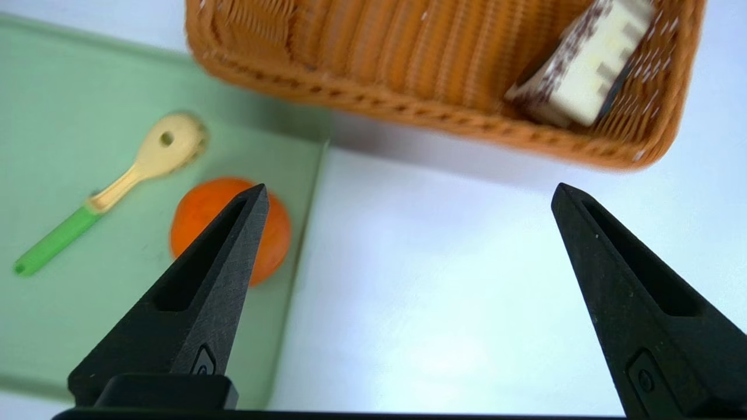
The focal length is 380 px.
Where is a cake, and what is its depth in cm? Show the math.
Pixel: (583, 70)
Endpoints: (562, 33), (620, 88)
Apparent size = sqrt((620 - 562)**2 + (88 - 33)**2) = 80 px
True size ~ 4.9 cm
Distance = focal length * true size / apparent size = 380 * 4.9 / 80 = 23.3 cm
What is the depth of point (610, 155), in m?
0.22
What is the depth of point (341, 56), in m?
0.29
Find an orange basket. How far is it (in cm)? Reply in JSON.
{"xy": [443, 117], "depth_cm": 21.5}
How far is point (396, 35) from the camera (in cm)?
29.3
